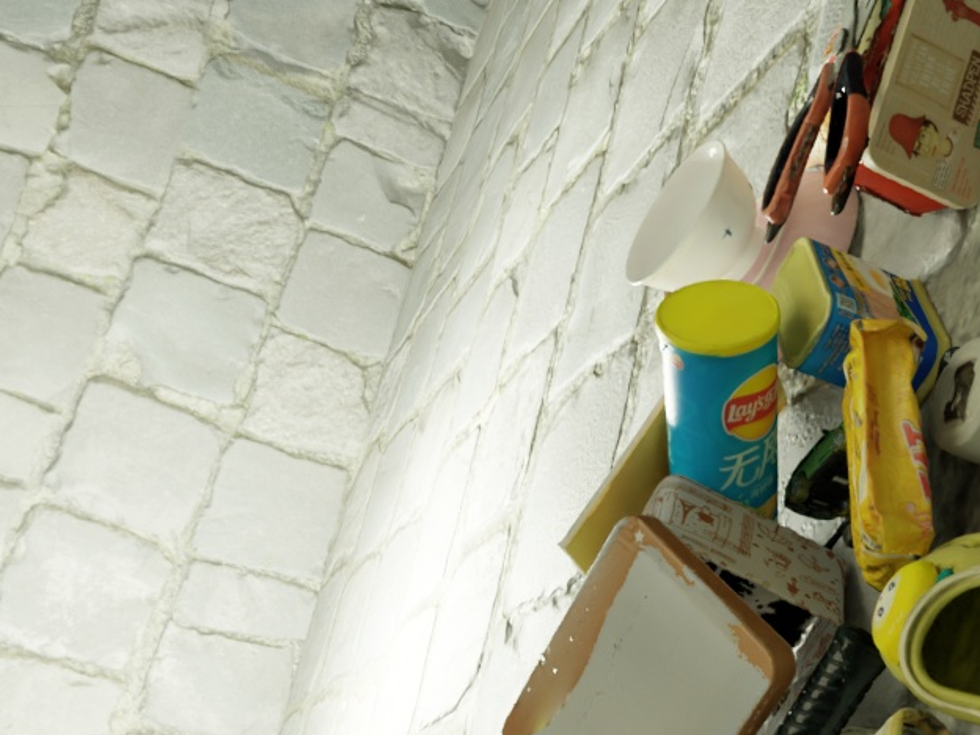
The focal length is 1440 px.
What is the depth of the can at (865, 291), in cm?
86.4
